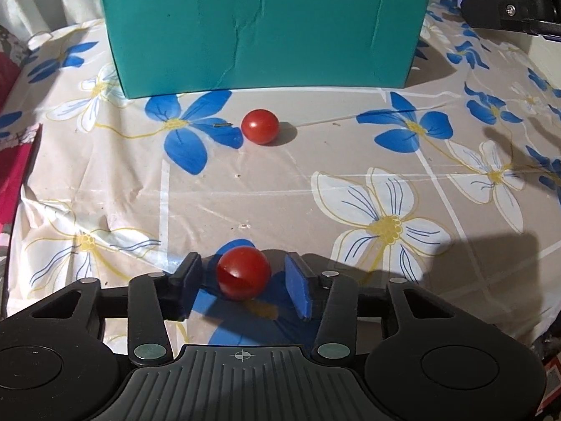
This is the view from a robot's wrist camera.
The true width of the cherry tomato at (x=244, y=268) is 2.6cm.
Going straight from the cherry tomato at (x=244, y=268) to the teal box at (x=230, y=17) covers 18.7cm.
